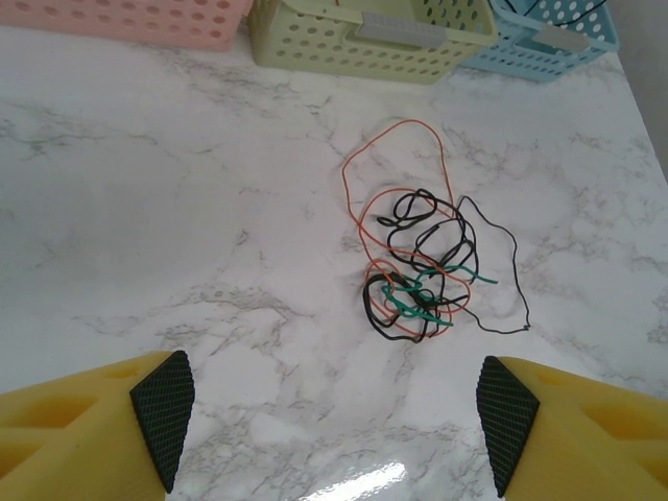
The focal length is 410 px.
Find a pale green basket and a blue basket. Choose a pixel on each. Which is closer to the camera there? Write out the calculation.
Pale green basket: pixel (307, 36), depth ≈ 30.9 cm
Blue basket: pixel (520, 54), depth ≈ 44.1 cm
Depths: 30.9 < 44.1
Closer to the camera: pale green basket
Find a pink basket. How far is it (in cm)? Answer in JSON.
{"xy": [184, 23], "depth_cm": 28.6}
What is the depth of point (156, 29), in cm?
28.7
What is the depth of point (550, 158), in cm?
48.4
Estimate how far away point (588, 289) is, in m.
0.452
